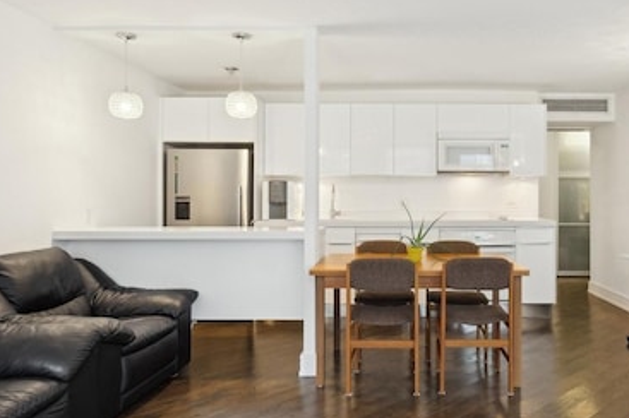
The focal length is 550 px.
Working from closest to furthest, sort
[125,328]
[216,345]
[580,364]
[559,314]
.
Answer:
[125,328] → [580,364] → [216,345] → [559,314]

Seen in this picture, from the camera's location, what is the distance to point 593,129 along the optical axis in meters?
6.98

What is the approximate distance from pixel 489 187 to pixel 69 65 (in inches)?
178

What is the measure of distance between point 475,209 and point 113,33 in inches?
167

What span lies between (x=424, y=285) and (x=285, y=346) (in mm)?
1643

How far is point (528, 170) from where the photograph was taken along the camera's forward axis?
6.09 meters

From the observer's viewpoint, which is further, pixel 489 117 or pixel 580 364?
pixel 489 117

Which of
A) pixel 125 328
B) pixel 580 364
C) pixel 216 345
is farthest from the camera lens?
pixel 216 345

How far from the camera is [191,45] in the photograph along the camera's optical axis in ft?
16.1

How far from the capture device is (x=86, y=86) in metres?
5.03

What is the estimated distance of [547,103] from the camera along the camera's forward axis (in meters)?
6.49

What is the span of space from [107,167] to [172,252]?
48.9 inches

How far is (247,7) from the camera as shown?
3.88 metres

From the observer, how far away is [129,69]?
5769mm

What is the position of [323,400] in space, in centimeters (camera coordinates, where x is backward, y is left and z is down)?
(-358, -7, 124)

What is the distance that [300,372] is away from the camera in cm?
410

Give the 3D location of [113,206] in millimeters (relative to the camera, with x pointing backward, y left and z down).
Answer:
(-5435, 1848, -20)

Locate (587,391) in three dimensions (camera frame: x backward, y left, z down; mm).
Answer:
(-3525, -1842, 1235)

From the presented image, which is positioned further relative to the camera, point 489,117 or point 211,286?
point 489,117

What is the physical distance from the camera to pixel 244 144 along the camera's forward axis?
6.32 meters

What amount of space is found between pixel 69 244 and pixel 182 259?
897 mm

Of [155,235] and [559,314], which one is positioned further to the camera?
[559,314]

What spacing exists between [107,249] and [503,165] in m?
4.13
